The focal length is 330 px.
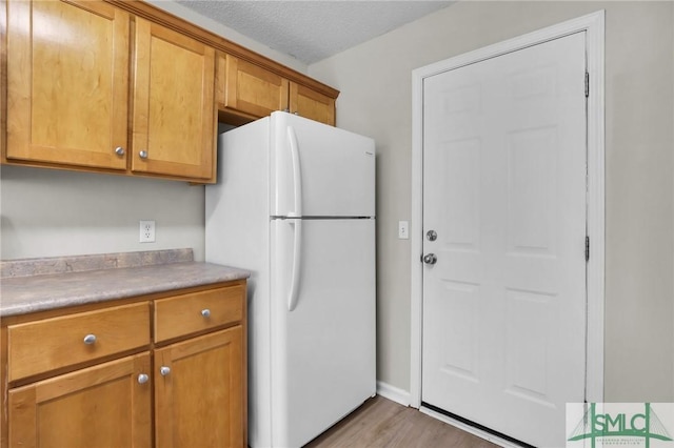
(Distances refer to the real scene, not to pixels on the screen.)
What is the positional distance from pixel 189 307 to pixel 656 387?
1963mm

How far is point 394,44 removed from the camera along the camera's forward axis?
7.12 ft

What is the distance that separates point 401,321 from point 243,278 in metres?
1.10

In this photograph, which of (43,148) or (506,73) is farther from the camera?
(506,73)

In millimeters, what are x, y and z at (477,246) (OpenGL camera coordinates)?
(770, -124, -1832)

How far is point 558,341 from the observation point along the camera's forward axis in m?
1.59

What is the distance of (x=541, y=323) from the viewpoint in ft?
5.38

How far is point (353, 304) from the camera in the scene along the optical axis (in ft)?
6.44

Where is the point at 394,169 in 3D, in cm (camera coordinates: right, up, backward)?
(37, 35, -218)

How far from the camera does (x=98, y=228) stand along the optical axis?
166cm

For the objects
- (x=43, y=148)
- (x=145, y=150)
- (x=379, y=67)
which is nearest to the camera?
(x=43, y=148)

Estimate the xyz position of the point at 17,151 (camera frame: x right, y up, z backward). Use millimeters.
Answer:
(-1164, 263, -1219)

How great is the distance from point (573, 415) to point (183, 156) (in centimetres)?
223

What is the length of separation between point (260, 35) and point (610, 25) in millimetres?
1908

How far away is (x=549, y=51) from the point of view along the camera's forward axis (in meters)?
1.61

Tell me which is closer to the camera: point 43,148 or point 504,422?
point 43,148

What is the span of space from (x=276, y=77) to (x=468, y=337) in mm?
1905

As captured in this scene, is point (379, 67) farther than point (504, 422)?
Yes

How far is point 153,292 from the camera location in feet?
4.23

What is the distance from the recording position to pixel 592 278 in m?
1.50

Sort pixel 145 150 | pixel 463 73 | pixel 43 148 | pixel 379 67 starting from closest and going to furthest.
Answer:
pixel 43 148 → pixel 145 150 → pixel 463 73 → pixel 379 67

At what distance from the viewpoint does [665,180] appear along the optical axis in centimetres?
135

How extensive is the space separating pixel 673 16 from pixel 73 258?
2.77 meters
